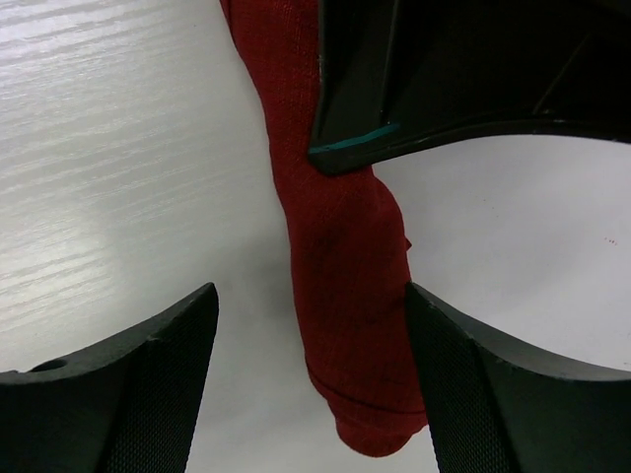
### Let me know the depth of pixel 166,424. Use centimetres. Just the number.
9.8

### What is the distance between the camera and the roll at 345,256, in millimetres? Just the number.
150

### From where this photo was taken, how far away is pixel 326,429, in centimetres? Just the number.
20.8

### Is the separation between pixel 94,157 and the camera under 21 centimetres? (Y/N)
Y

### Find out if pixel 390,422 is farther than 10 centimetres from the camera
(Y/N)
Y

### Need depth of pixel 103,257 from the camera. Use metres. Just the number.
0.153

